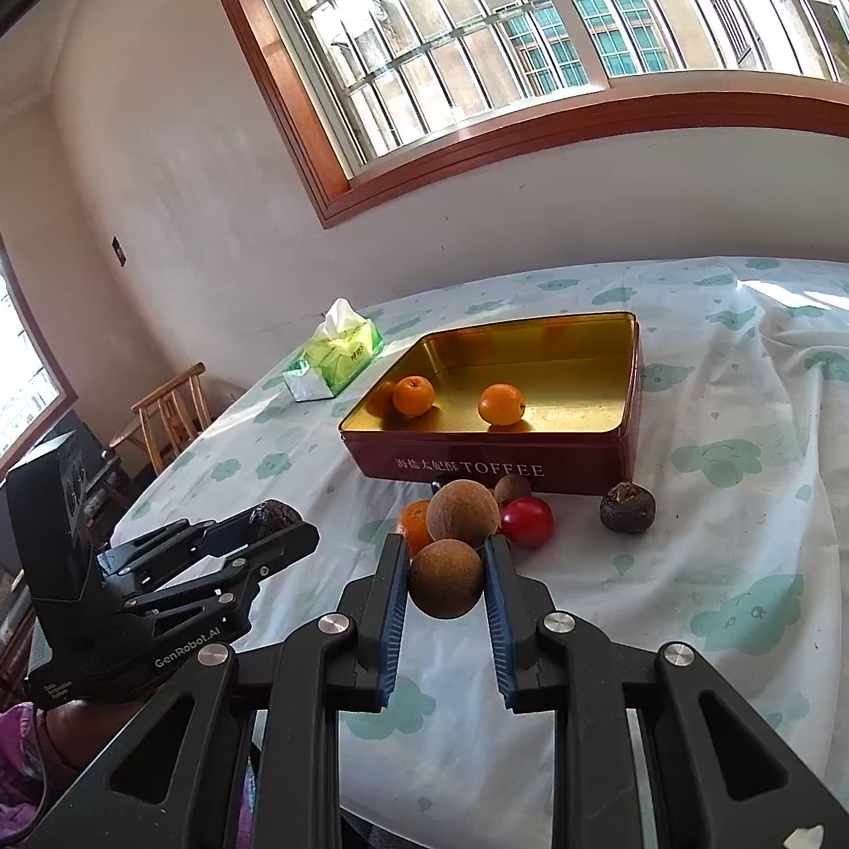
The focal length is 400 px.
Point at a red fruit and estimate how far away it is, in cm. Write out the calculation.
Pixel: (525, 517)
Edges: (527, 497), (527, 548)
Apparent size = 548 - 497 = 51 px
Real size ≈ 3.0 cm
Distance from the camera = focal length · real size / apparent size = 400 · 3.0 / 51 = 23.5 cm
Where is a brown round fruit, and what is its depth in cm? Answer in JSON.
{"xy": [445, 573], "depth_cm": 10.4}
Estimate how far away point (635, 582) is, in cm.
19.1
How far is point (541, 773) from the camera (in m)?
0.130
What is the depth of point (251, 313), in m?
1.393
